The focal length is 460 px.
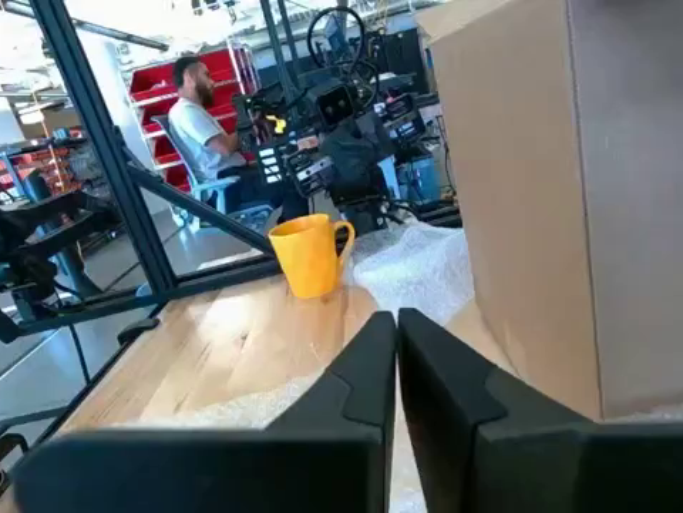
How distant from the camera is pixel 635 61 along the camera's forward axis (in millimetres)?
167

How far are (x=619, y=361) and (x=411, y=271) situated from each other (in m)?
0.377

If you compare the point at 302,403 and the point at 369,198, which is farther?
the point at 369,198

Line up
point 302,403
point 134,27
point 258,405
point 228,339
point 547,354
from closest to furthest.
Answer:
point 302,403
point 547,354
point 258,405
point 228,339
point 134,27

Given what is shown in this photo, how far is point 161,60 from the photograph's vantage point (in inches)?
147.43

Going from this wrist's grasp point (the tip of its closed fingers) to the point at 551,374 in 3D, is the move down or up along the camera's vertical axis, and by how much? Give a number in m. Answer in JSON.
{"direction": "down", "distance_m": 0.054}

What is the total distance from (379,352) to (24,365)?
2.809 m

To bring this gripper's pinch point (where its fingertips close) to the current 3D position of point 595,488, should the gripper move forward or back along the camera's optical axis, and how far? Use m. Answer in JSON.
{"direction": "back", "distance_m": 0.074}

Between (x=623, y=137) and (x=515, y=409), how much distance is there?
6.25 inches

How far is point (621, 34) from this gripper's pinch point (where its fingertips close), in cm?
14.3

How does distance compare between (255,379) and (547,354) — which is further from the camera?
(255,379)

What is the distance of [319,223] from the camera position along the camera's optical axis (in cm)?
63.6

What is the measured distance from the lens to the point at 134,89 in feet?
11.674

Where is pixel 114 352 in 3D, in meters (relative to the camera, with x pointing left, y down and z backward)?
(0.325, 0.138, -0.666)

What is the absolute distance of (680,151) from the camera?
6.98 inches

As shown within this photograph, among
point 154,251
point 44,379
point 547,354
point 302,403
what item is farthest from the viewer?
point 44,379

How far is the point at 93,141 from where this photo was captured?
0.693m

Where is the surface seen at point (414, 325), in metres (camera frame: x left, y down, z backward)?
(-0.015, 0.014, -0.094)

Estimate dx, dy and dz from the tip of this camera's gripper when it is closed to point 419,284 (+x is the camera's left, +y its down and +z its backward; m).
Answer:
(-0.081, 0.015, -0.454)

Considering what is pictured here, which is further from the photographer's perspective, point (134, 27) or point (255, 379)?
point (134, 27)

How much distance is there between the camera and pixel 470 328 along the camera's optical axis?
456 millimetres

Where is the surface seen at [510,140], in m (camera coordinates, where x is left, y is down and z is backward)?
(-0.092, -0.063, -0.248)

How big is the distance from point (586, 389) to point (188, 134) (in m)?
2.692

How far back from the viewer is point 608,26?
163 millimetres

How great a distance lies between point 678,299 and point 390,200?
21.59 inches

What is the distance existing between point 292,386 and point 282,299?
23.3 centimetres

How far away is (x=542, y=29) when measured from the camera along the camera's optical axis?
18.1 centimetres
